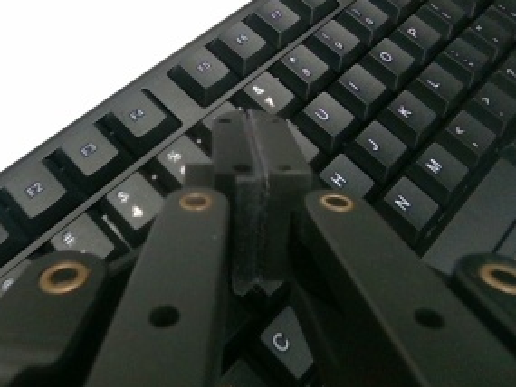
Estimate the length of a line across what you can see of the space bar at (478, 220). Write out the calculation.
True span ≈ 1.5 cm
Endpoints: (462, 208), (500, 238)
Span in the image = √((500 - 462)² + (238 - 208)²) = 48 px
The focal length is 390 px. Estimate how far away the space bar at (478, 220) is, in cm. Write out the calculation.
Distance = focal length · true span / span in the image = 390 · 1.5 / 48 = 12.2 cm
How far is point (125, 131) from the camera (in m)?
0.122
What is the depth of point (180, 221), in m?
0.072
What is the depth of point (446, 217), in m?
0.124
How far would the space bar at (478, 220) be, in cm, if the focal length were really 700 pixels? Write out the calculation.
Distance = focal length · true span / span in the image = 700 · 1.5 / 48 = 21.9 cm
